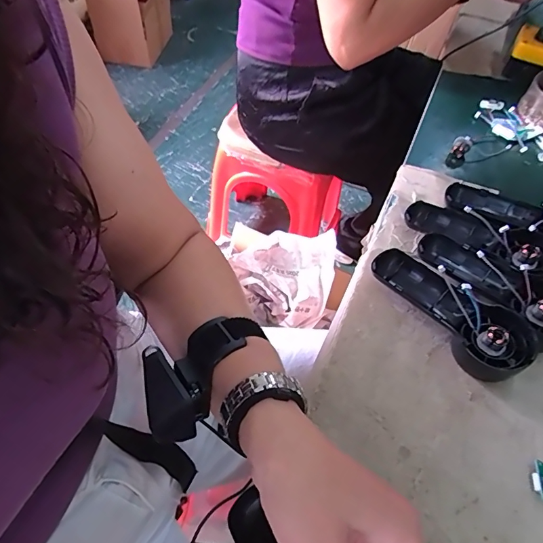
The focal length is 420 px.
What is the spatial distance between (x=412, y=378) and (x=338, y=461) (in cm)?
15.9

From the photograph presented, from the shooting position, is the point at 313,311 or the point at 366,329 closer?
the point at 366,329

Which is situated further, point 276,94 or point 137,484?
point 276,94

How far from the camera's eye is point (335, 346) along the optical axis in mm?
371

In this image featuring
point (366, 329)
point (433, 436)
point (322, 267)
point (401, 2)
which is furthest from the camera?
point (322, 267)

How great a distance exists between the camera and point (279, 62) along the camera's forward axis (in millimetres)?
785

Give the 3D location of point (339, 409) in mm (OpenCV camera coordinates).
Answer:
(56, 113, 336)

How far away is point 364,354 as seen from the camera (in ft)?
1.207

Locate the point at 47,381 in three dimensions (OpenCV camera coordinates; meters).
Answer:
(-0.096, 0.047, 0.175)

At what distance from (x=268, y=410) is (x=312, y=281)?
0.659 meters

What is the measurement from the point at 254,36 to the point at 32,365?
77.9cm

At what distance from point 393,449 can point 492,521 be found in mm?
80

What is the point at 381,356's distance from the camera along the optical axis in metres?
0.369

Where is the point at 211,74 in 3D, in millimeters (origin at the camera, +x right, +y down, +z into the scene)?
(-288, -947, 2055)

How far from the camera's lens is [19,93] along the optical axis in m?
0.147

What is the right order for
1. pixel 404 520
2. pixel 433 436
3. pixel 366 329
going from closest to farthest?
pixel 404 520 < pixel 433 436 < pixel 366 329

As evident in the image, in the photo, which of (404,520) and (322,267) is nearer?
(404,520)

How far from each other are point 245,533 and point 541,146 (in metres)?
0.592

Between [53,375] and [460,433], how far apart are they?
300mm

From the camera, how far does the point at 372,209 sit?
3.840 ft

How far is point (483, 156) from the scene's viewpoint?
1.822 ft

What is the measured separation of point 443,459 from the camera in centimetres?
31.7

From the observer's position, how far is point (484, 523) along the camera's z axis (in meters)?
0.294
